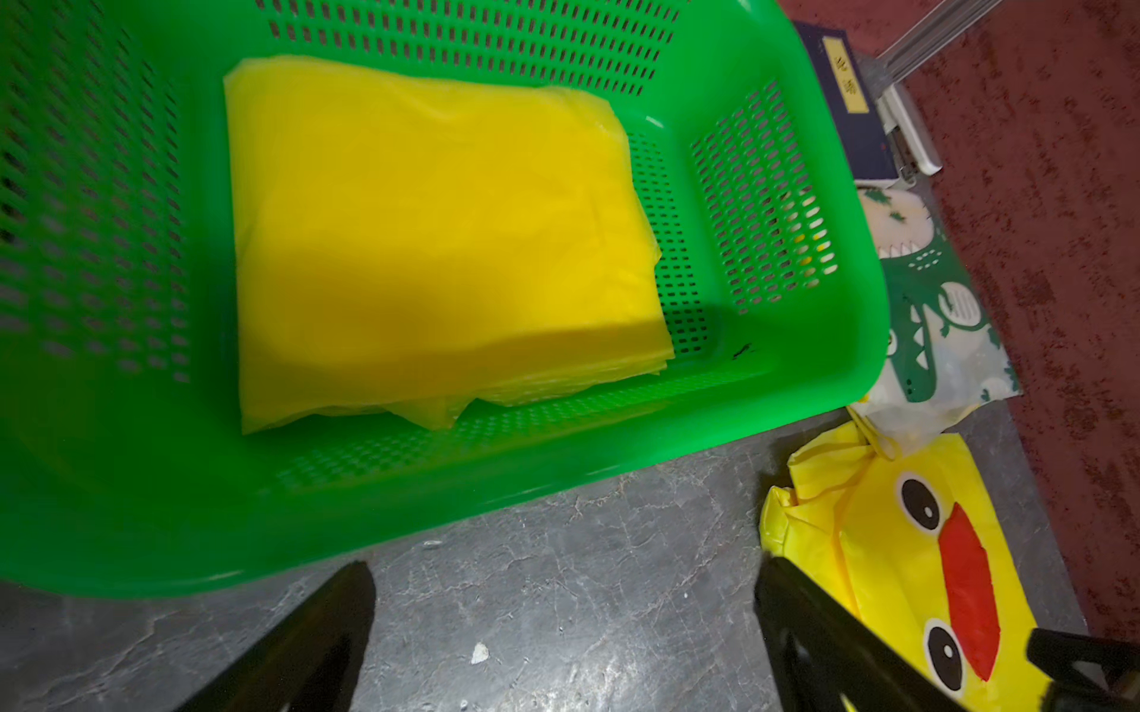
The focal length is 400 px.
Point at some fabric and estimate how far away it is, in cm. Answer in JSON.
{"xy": [947, 369], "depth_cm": 34.8}
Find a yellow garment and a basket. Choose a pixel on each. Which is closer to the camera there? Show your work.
Yellow garment: at (449, 253), depth ≈ 20.7 cm
Basket: at (148, 502), depth ≈ 10.3 cm
Depths: 10.3 < 20.7
Closer to the camera: basket
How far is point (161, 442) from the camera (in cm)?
13.2
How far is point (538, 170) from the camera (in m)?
0.240
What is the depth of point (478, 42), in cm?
23.3
